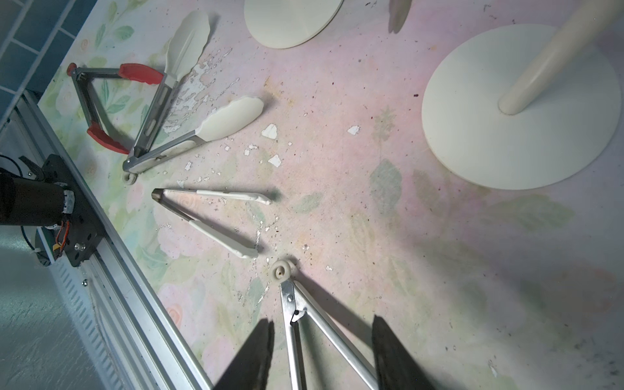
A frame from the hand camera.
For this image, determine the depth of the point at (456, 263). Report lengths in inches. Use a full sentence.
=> The distance from the camera to the point at (456, 263) is 7.6 inches.
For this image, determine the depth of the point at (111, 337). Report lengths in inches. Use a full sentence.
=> The distance from the camera to the point at (111, 337) is 11.8 inches.
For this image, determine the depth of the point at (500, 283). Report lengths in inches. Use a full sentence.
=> The distance from the camera to the point at (500, 283) is 7.2 inches.
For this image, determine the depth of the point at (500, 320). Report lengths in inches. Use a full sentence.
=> The distance from the camera to the point at (500, 320) is 7.1 inches.
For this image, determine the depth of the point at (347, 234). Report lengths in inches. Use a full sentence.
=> The distance from the camera to the point at (347, 234) is 8.9 inches.
